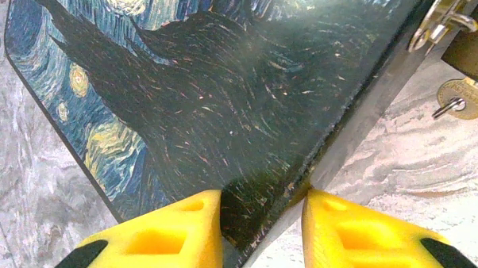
- Along the hand's own axes, what displacement gets it to the key at (460, 101)? I need it in mm.
- right: 84 mm; up: 12 mm; forward: 46 mm
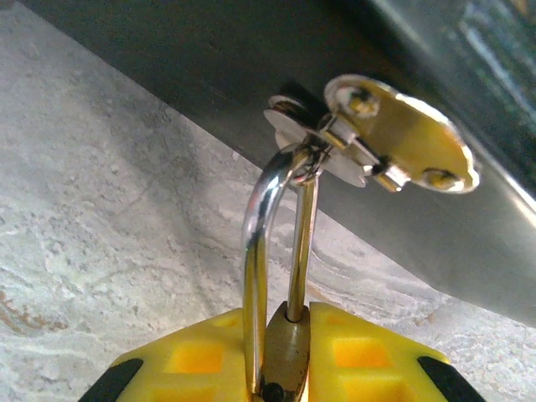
- Along the hand's own axes, what displacement gets it to the hasp at (394, 142)? I need it in mm.
- right: 18 mm; up: 58 mm; back: 20 mm
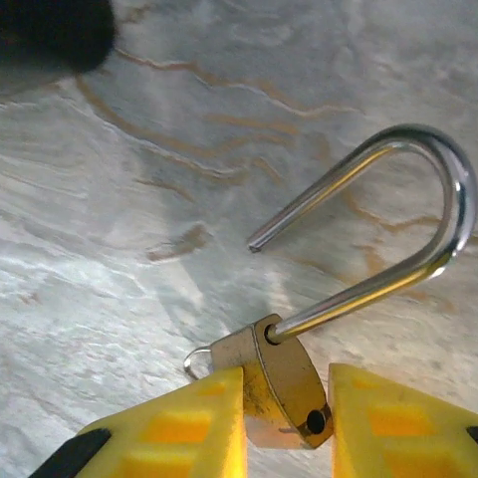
- Along the hand's own axes, what displacement gets it to the padlock at (276, 383)? I need it in mm.
- left: 3 mm; up: 8 mm; back: 7 mm
